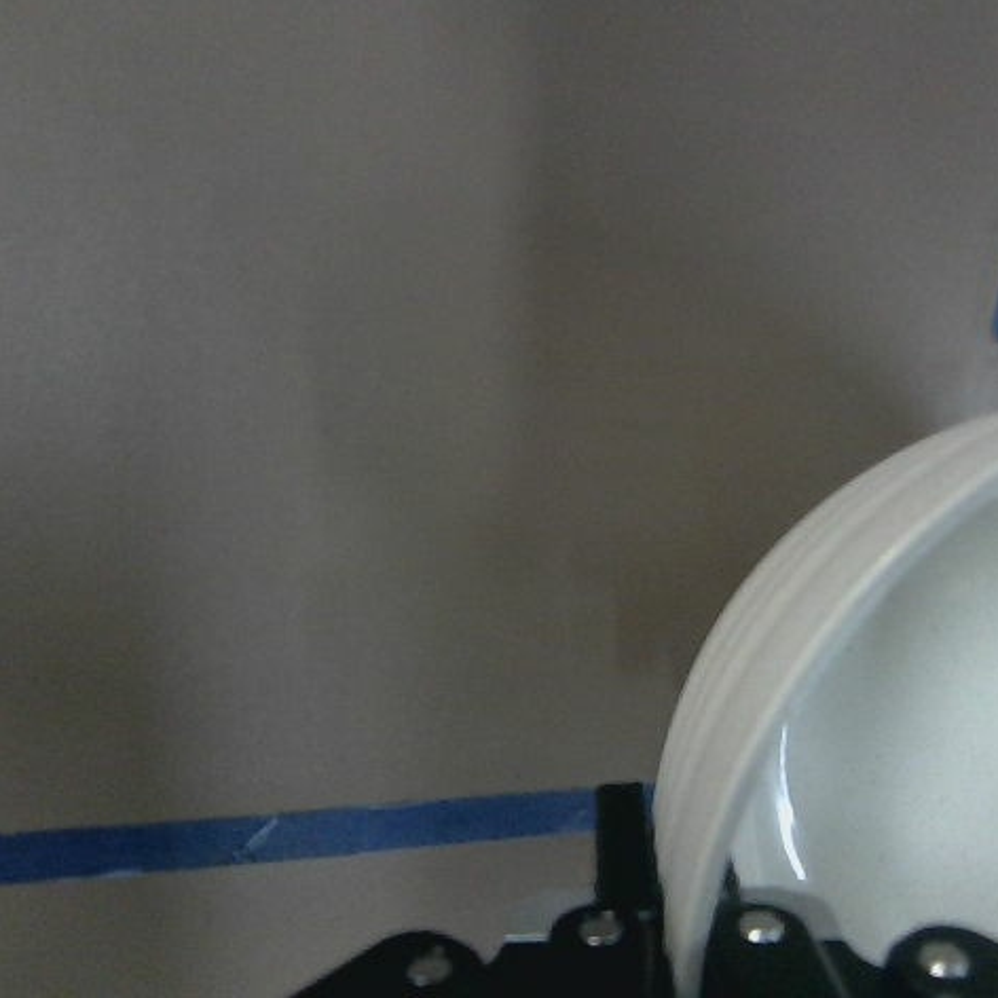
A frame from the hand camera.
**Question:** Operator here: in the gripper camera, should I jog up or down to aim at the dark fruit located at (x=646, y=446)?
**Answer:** No dark fruit visible.

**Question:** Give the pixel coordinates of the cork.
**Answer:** No cork visible.

**Question:** What's the horizontal offset of the bowl located at (x=992, y=684) from the tool tip in this view in centimetres?
**Answer:** Right by 7.0 centimeters.

